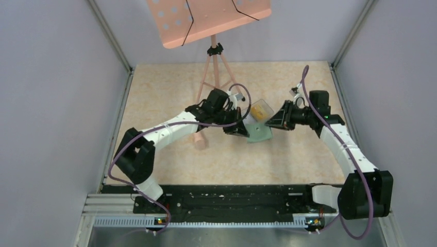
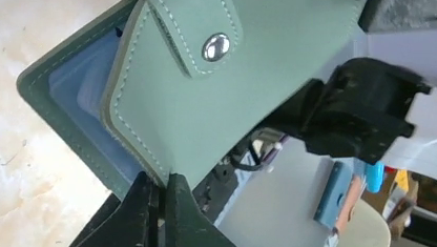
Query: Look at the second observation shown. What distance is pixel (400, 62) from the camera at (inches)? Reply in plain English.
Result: From the lens, pixel (400, 62) is about 31 inches away.
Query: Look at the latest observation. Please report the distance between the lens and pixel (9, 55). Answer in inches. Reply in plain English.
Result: From the lens, pixel (9, 55) is about 10 inches away.
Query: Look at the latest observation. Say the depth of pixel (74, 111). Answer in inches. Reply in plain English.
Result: Pixel (74, 111) sits 5 inches from the camera.
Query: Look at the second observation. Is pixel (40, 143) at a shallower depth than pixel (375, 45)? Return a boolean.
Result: True
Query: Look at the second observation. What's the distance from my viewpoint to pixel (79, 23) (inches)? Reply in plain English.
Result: The distance between the camera and pixel (79, 23) comes out to 11 inches.
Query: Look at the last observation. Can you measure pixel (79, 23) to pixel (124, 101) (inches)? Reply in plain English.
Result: distance from pixel (79, 23) to pixel (124, 101) is roughly 7 inches
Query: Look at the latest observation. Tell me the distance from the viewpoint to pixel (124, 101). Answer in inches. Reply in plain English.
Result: From the lens, pixel (124, 101) is about 4 inches away.
